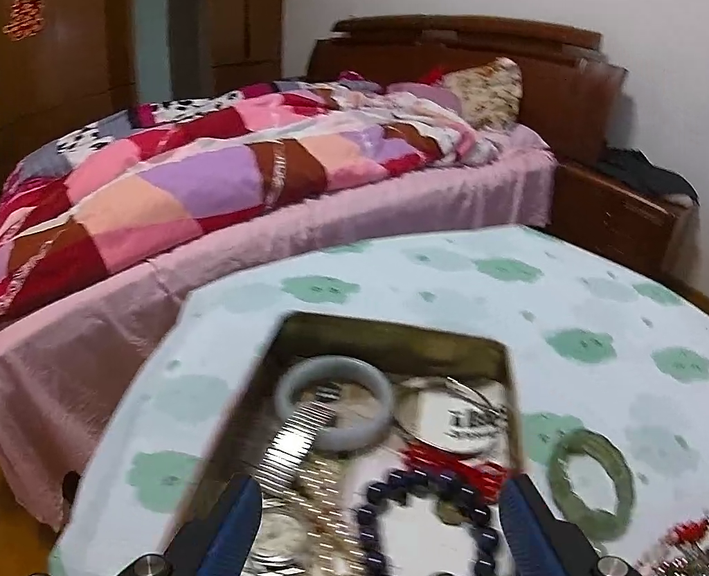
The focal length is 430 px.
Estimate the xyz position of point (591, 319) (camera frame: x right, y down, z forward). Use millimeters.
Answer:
(218, 22, 352)

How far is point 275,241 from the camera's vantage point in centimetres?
89.3

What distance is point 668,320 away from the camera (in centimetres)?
35.0

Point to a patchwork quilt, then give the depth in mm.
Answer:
[236,183], 884 mm

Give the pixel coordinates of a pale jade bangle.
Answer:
(336, 401)

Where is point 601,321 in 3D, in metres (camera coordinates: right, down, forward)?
(0.228, 0.023, 0.349)

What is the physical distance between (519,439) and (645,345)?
22.7 cm

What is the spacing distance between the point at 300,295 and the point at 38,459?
0.704 metres

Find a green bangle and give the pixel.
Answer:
(590, 484)

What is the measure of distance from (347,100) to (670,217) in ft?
4.220

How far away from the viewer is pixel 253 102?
1.263 m

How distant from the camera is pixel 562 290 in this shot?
15.35 inches

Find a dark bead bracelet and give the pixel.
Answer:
(430, 550)

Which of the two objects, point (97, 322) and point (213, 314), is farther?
point (97, 322)

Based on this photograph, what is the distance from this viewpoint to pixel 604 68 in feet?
4.544

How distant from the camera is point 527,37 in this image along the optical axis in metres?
1.623

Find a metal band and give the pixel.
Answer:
[298,446]

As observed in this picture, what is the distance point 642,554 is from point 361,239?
92.2 cm

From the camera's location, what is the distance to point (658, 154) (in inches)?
57.44

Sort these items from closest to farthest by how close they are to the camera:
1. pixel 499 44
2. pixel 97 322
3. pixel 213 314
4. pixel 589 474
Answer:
pixel 589 474, pixel 213 314, pixel 97 322, pixel 499 44

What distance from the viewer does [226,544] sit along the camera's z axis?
0.079m

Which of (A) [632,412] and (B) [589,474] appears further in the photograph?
(A) [632,412]
